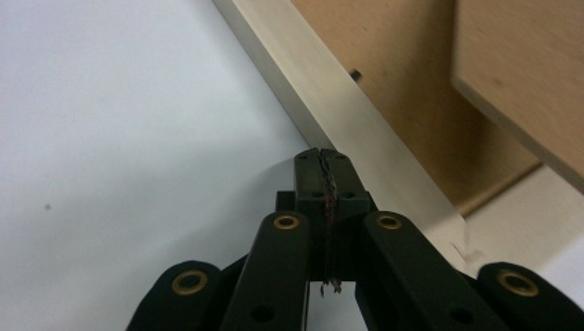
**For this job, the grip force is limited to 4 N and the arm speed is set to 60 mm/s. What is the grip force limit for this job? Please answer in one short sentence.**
The grip force limit is 4 N.

**What is the distance between the camera and pixel (493, 315) in inches? Return JSON.**
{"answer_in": 2}

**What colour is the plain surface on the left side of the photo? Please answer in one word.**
White

**pixel (393, 28) vs pixel (466, 137), which is further away
Return JSON.**
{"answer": "pixel (393, 28)"}

**From where this photo was taken, how far away is the spot at (358, 124) in inches? Return JSON.**
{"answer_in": 4}

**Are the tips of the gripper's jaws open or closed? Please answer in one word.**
Closed

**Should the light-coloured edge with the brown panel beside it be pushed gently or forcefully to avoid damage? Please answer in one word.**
Gently

